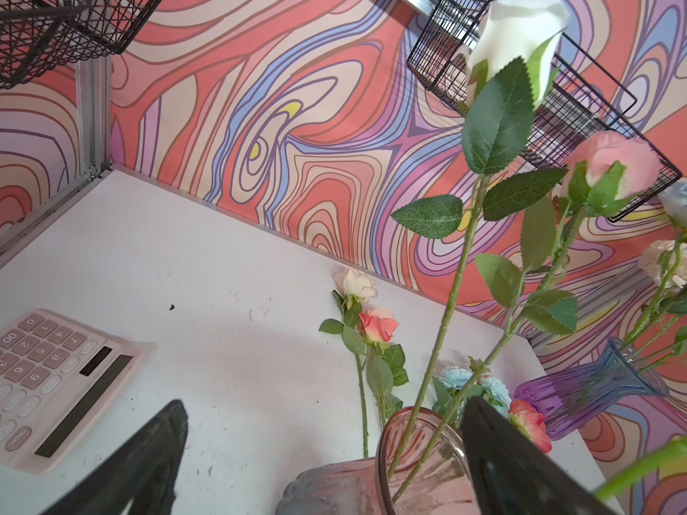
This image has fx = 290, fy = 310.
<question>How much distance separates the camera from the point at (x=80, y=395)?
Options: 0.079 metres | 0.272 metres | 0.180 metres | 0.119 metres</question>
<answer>0.272 metres</answer>
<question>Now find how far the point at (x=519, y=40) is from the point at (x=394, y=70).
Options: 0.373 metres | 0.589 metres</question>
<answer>0.373 metres</answer>
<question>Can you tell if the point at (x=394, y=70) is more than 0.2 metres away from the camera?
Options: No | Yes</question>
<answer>Yes</answer>
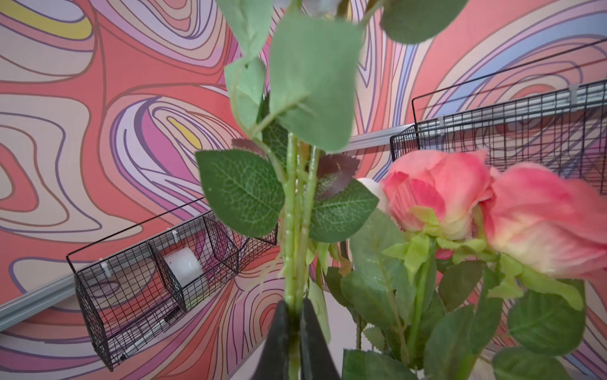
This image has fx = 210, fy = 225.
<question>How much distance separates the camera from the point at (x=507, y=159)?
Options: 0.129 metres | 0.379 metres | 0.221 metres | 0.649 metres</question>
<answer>0.379 metres</answer>
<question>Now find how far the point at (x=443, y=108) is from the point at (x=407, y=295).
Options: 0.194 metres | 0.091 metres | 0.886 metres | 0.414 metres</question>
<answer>0.414 metres</answer>
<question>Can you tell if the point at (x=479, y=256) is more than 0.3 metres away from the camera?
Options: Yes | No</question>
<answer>No</answer>
